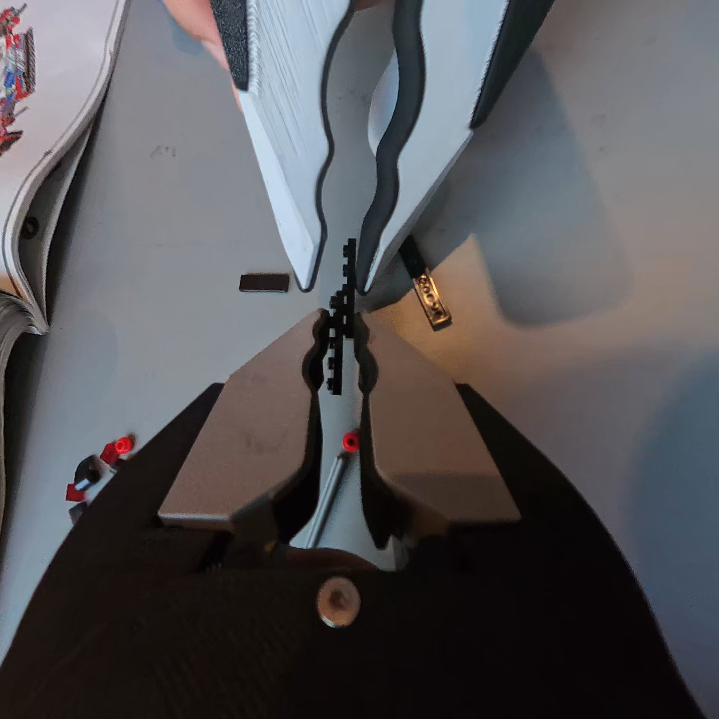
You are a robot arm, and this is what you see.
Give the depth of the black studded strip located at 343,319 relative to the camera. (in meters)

0.141

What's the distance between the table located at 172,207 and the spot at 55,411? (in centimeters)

12.5

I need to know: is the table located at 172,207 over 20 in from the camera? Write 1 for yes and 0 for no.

0

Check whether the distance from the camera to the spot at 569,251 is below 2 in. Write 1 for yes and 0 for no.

0

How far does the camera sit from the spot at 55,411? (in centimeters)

18.5

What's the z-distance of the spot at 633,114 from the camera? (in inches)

5.7

